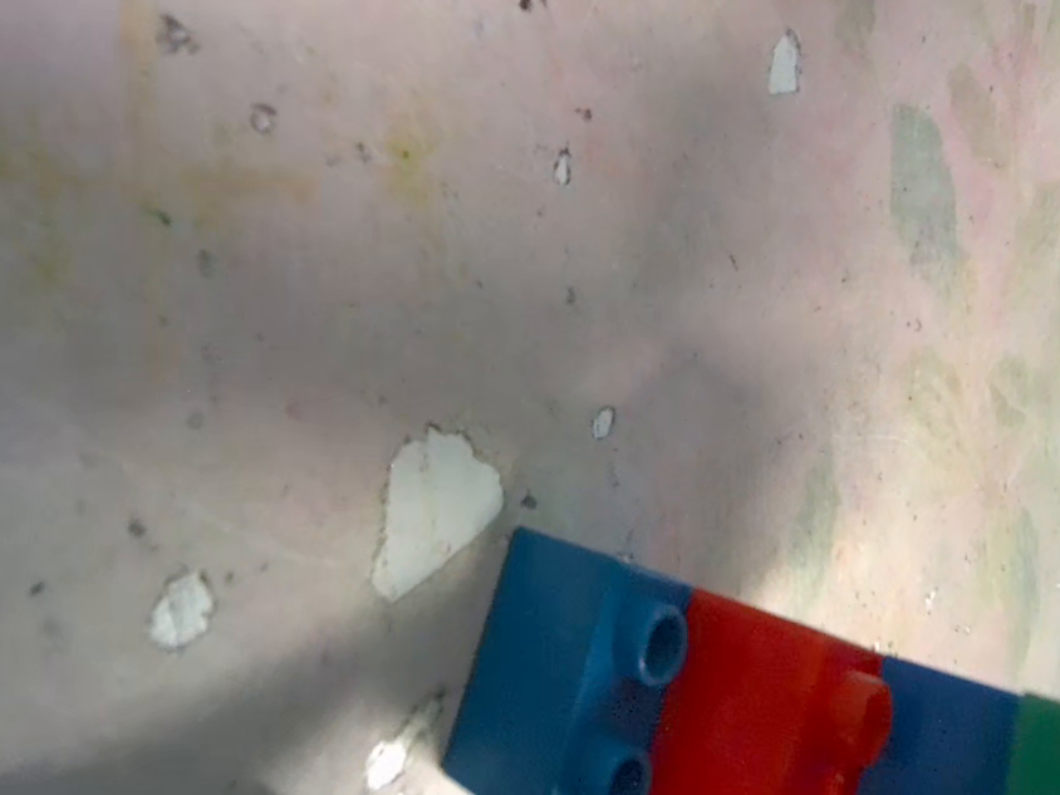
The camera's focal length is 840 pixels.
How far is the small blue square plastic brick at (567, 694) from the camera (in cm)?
10.5
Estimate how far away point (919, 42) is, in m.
0.178
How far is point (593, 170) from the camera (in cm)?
11.5
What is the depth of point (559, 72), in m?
0.109
